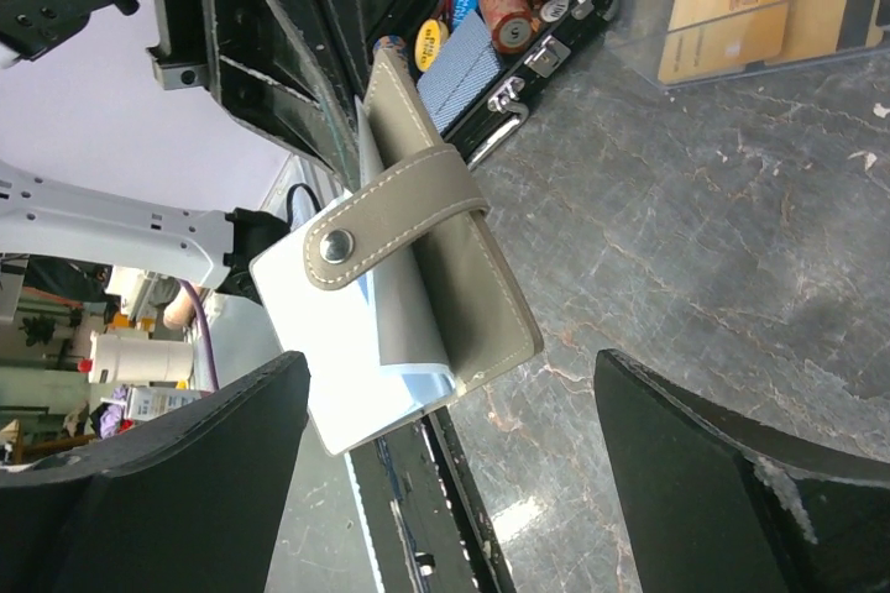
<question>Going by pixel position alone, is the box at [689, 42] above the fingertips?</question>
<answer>Yes.</answer>
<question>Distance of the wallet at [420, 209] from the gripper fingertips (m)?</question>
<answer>0.043 metres.</answer>
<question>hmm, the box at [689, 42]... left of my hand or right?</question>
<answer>Right.</answer>
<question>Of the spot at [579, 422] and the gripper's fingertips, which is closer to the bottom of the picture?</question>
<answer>The spot at [579, 422].</answer>
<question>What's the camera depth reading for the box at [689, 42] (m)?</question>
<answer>0.335 metres.</answer>
